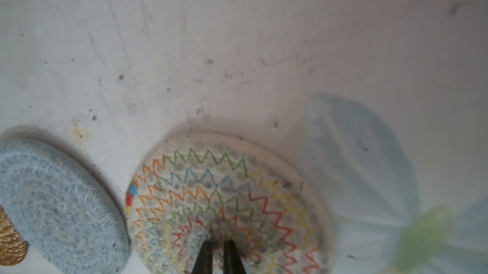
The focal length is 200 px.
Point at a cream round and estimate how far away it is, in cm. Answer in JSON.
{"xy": [224, 190], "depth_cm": 8.6}
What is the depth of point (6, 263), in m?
0.181
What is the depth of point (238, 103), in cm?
7.6
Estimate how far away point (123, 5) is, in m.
0.075
